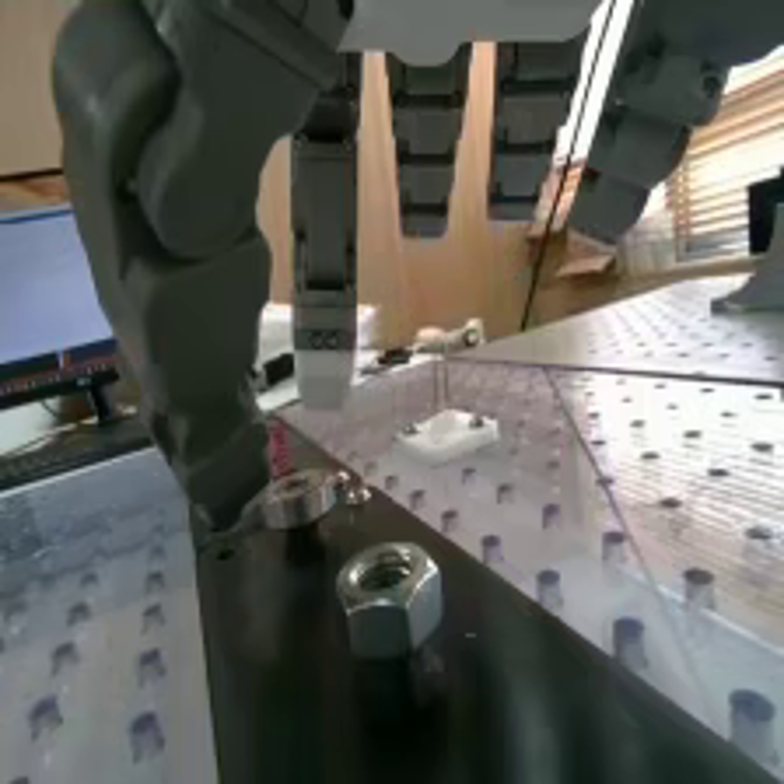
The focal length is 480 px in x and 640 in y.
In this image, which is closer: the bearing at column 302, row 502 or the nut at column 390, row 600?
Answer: The nut.
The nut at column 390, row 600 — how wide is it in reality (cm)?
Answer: Around 1.8 cm.
